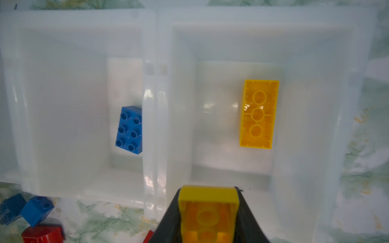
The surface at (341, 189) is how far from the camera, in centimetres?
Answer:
15.8
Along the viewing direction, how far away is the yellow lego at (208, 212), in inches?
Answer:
2.9
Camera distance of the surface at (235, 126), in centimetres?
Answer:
16.3
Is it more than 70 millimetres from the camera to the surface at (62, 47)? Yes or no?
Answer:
Yes.
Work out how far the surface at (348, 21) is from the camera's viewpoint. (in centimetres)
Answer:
7.2
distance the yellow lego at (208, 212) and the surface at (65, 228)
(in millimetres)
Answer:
315
